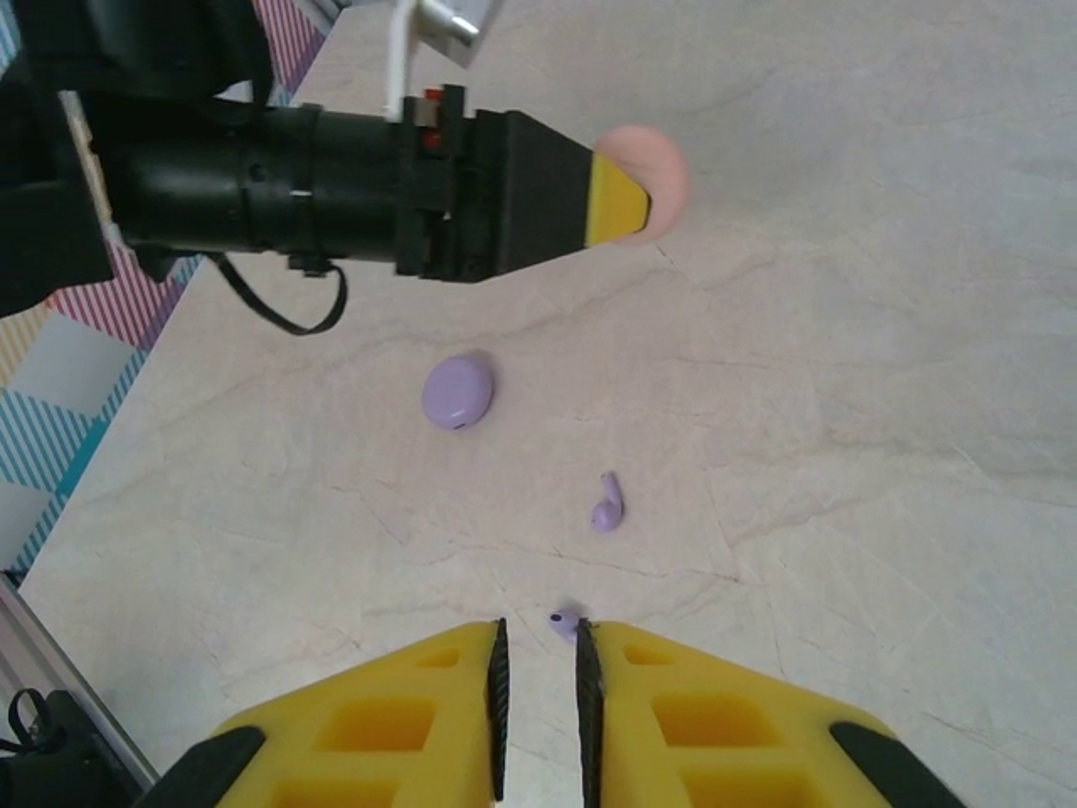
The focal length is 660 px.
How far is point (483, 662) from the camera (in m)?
0.076
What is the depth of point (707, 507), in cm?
33.5
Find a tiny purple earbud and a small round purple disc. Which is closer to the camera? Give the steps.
Tiny purple earbud: pixel (608, 514), depth: about 35.0 cm
Small round purple disc: pixel (458, 391), depth: about 42.1 cm
Compare the depths: 35.0 < 42.1
Closer to the camera: tiny purple earbud
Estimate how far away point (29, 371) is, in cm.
64.8
